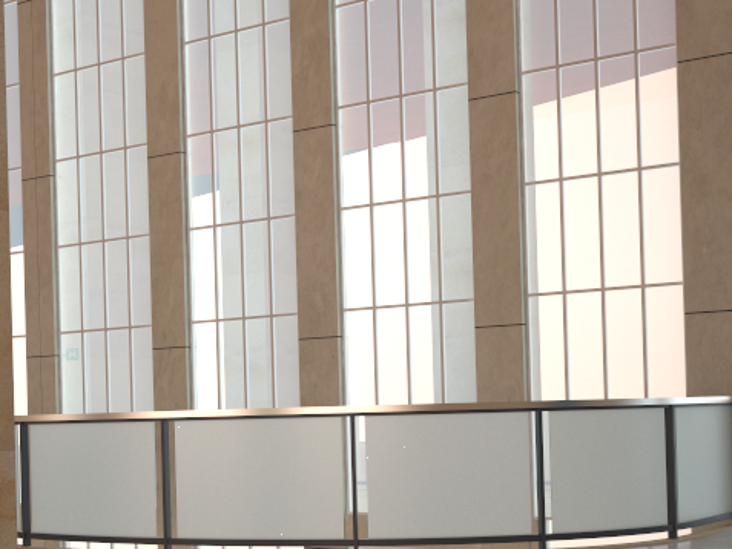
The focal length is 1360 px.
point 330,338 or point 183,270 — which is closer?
point 330,338

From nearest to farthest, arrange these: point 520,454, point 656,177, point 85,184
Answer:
point 520,454 < point 656,177 < point 85,184

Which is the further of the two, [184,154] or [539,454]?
[184,154]

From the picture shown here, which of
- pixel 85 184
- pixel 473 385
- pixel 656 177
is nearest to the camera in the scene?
pixel 656 177

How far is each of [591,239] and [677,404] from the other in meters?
3.85

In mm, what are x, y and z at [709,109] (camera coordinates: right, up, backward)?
(4685, 2228, -19380)

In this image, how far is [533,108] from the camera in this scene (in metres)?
21.0

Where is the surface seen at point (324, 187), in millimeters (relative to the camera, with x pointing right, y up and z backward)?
(-700, 1423, -22742)

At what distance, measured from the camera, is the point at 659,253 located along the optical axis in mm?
19744

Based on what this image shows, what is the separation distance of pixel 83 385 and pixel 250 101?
250 inches

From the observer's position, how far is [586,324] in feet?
66.4

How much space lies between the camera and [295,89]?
23.2 meters

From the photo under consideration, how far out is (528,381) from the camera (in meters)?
20.6

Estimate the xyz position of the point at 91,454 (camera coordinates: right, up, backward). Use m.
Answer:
(-3.48, -2.28, -16.90)

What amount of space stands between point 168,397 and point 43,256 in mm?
4205

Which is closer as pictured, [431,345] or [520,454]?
[520,454]

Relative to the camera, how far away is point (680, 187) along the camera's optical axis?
64.4 feet

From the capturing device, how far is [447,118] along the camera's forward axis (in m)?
21.8

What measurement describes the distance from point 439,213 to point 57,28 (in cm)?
948

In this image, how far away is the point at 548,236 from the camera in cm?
2068

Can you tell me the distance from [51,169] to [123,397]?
478 centimetres

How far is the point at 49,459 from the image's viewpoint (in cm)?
1731

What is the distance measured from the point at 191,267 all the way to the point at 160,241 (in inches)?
31.3
